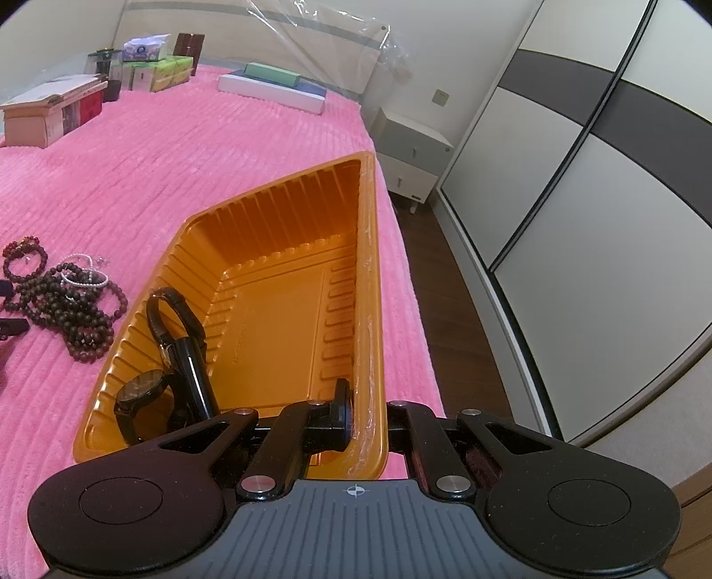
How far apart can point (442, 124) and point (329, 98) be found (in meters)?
0.948

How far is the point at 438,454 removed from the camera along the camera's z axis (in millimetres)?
68

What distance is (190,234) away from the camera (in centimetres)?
31.4

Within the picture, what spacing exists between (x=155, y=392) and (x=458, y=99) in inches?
84.34

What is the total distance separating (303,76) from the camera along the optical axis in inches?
58.01

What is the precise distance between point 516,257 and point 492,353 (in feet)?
1.403

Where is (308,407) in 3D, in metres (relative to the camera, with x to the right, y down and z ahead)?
(-0.015, 0.030, 0.099)

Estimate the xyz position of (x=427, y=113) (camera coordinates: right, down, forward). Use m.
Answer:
(0.438, -1.190, 1.763)

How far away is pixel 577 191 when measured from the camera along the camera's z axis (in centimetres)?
100.8

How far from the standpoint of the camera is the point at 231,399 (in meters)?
0.223

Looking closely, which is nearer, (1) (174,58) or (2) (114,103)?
(2) (114,103)

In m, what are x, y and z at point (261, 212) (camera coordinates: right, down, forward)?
(-0.092, -0.094, 0.309)

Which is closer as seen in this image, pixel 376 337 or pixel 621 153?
pixel 376 337

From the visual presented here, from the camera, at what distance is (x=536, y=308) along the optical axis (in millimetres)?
1163

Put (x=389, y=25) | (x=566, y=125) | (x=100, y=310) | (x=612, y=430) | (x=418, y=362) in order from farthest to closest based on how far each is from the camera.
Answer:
1. (x=389, y=25)
2. (x=566, y=125)
3. (x=612, y=430)
4. (x=418, y=362)
5. (x=100, y=310)

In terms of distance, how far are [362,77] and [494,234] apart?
1108 mm

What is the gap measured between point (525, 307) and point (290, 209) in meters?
1.187

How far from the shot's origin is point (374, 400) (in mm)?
106

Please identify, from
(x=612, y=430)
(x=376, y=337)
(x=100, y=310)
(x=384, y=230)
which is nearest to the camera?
(x=376, y=337)

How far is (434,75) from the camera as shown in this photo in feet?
5.142

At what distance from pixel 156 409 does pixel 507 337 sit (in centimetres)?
128.1

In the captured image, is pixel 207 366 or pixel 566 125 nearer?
pixel 207 366

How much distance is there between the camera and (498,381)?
1.195m
